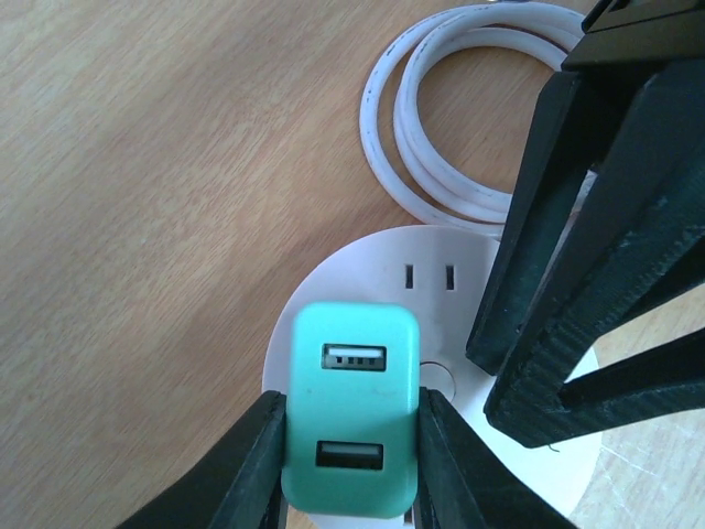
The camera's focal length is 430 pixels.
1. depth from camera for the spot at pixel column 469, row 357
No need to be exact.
About 122mm.
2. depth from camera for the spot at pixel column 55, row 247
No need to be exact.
About 173mm.
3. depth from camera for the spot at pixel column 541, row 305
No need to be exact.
About 84mm.
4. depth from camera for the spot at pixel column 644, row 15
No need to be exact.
About 83mm.
